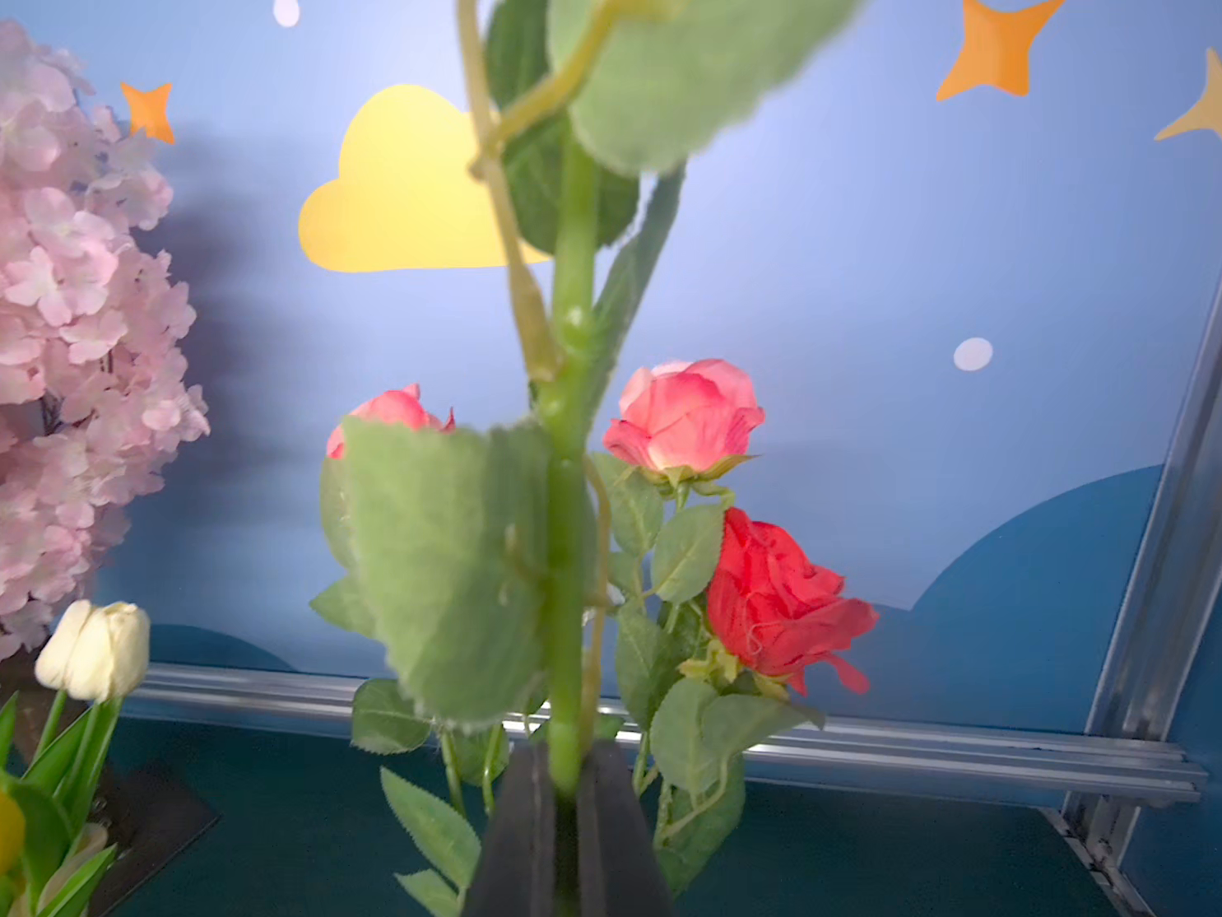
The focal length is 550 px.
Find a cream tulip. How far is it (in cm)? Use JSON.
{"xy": [94, 653], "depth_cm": 29.0}
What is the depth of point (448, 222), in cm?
46.5
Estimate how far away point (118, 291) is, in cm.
35.6
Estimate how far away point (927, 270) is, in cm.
41.3
